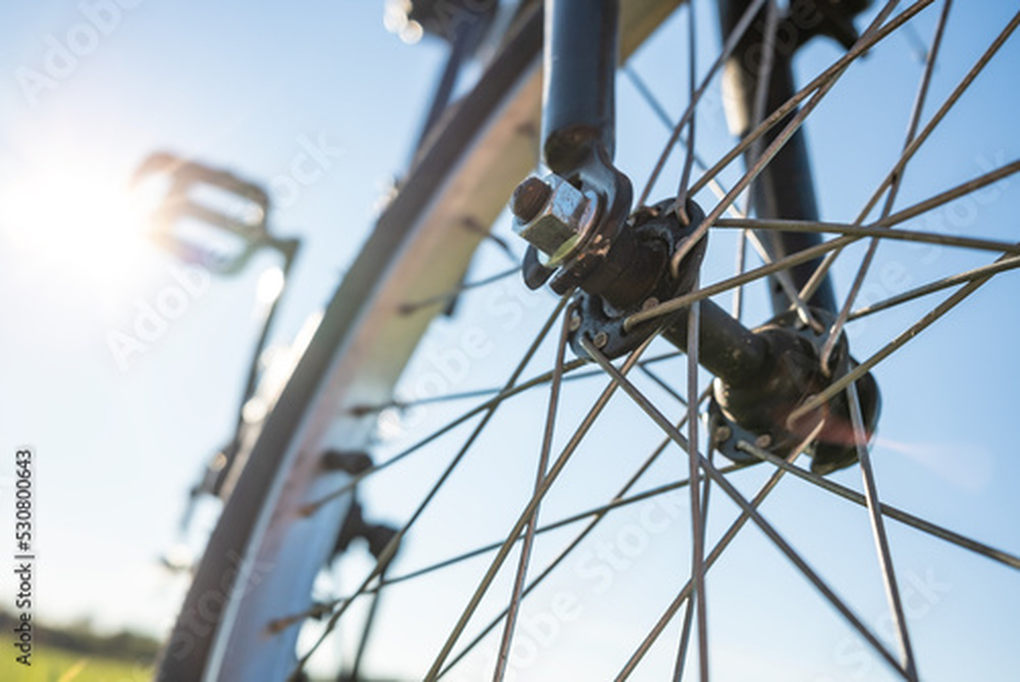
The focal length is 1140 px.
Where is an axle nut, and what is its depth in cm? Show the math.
Pixel: (553, 217)
Endpoints: (525, 180), (576, 250)
Size in the image = √((576 - 525)² + (250 - 180)²) = 87 px
Physical size ≈ 1.7 cm
Distance from the camera = focal length · physical size / size in the image = 1140 · 1.7 / 87 = 22.3 cm
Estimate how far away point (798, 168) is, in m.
0.310
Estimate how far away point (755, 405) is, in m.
0.260
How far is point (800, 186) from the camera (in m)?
0.306
